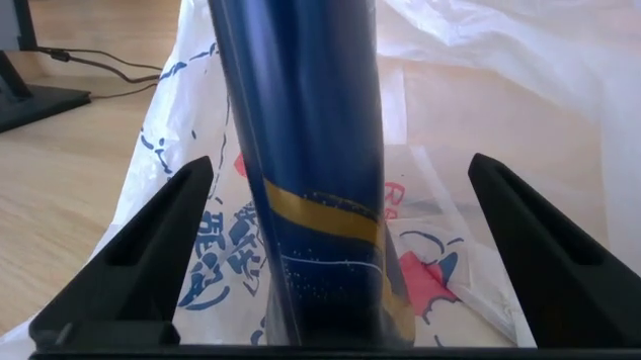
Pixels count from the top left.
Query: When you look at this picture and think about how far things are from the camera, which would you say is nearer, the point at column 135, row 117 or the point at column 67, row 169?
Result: the point at column 67, row 169
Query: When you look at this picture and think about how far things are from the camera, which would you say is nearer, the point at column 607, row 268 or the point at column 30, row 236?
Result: the point at column 607, row 268
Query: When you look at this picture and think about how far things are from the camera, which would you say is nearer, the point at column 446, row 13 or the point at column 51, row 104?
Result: the point at column 446, row 13
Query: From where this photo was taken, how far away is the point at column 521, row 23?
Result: 171 mm
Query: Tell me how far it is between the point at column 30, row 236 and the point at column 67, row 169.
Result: 116 mm
